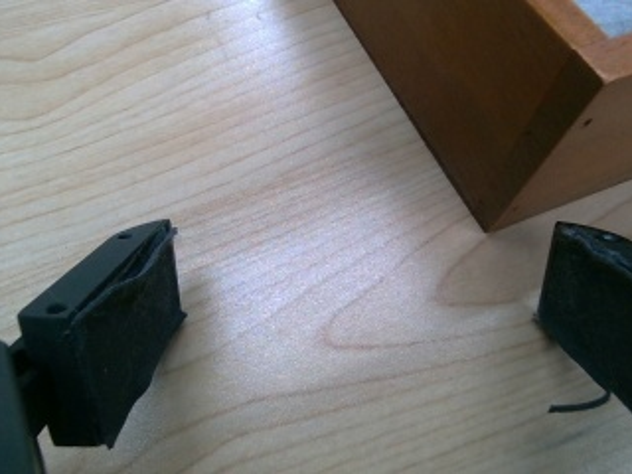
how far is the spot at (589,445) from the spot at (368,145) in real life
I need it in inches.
About 3.4 inches.
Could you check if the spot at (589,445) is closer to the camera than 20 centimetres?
Yes.
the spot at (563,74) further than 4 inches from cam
No.
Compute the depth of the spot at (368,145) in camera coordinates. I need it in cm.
About 12.1 centimetres.
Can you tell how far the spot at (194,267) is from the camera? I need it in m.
About 0.106 metres.
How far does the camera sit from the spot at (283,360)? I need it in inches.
About 3.8 inches.
